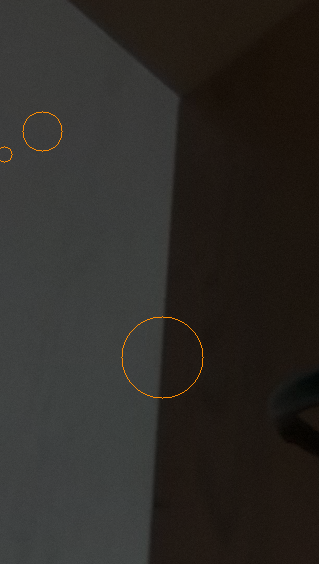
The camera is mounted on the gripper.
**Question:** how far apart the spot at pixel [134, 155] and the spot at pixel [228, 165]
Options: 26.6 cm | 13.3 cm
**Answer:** 13.3 cm

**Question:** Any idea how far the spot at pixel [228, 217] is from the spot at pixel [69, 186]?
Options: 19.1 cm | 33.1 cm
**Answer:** 19.1 cm

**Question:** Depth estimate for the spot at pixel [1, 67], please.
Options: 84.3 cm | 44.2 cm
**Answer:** 84.3 cm

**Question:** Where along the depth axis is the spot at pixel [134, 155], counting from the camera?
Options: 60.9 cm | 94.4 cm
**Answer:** 94.4 cm

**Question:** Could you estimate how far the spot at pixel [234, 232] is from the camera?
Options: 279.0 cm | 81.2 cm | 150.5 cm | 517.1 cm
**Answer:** 81.2 cm

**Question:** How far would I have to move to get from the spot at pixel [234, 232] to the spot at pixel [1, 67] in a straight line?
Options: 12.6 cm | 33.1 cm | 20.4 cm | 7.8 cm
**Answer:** 33.1 cm

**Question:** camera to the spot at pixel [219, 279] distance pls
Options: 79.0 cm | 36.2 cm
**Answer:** 79.0 cm

